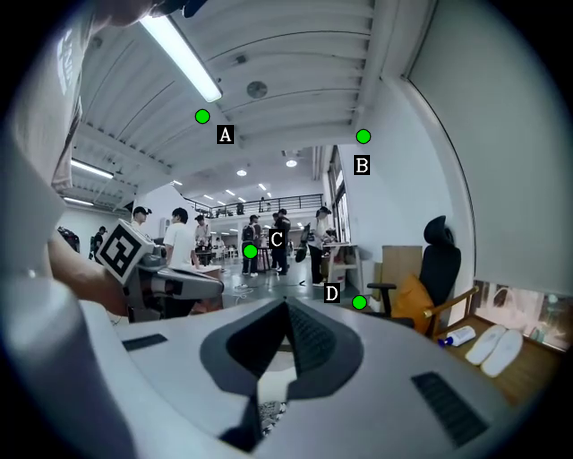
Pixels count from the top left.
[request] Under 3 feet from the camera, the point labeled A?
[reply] no
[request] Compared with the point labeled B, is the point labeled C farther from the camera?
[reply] yes
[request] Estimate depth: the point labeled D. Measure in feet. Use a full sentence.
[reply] From where the picture was taken, the point labeled D is about 5.4 feet away.
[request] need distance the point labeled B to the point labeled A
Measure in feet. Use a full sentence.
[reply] In the real scene, the point labeled B and the point labeled A are separated by 7.8 feet, point to point.
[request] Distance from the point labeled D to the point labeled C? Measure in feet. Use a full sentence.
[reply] The straight-line distance between the point labeled C and the point labeled D is 8.4 feet.
